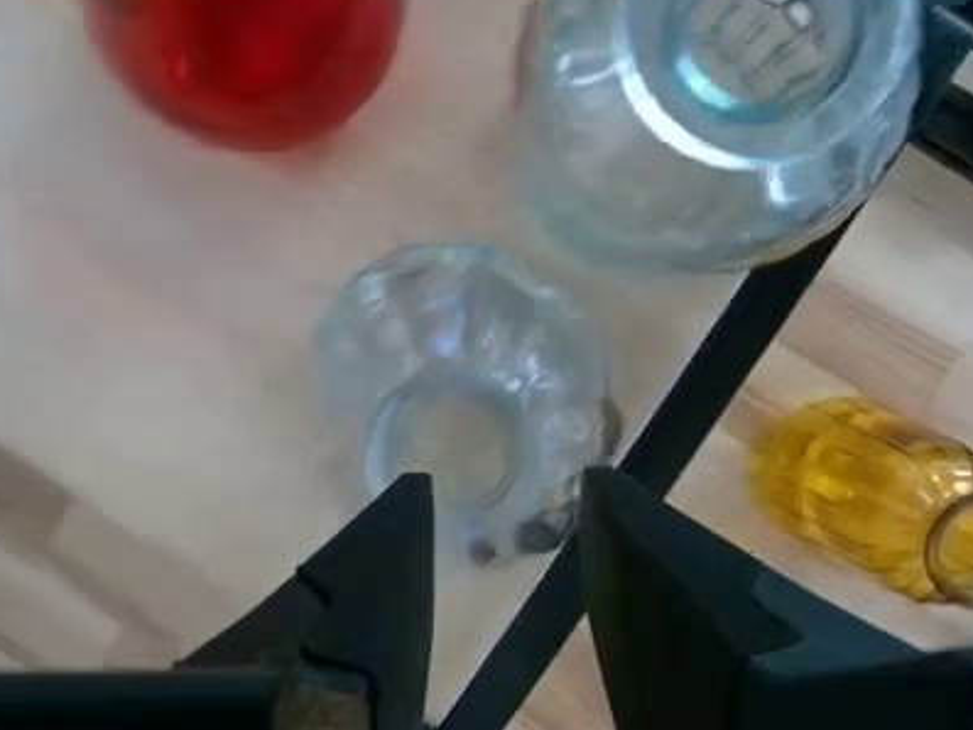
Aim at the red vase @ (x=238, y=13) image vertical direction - up
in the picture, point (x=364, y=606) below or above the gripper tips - below
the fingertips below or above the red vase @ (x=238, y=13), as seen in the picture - below
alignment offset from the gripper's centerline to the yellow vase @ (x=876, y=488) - right by 13 cm / down by 7 cm
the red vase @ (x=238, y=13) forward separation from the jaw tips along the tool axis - 7 cm
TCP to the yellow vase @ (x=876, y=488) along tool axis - 13 cm
